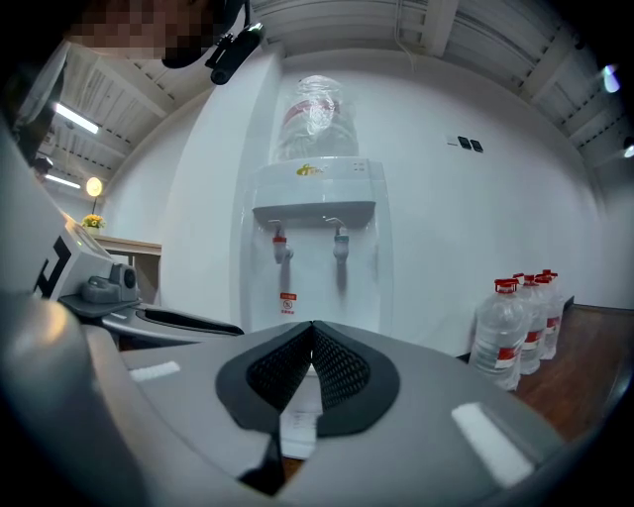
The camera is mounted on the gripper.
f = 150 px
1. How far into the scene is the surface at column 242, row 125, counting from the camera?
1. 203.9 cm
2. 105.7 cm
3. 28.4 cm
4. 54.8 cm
4
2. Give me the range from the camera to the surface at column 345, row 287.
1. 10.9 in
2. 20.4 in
1
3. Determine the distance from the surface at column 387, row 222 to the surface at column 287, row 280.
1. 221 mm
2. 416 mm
1
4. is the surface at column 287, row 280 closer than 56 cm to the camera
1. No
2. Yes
2
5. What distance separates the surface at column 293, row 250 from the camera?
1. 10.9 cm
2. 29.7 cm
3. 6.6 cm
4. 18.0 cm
2
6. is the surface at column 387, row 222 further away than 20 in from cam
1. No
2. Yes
1
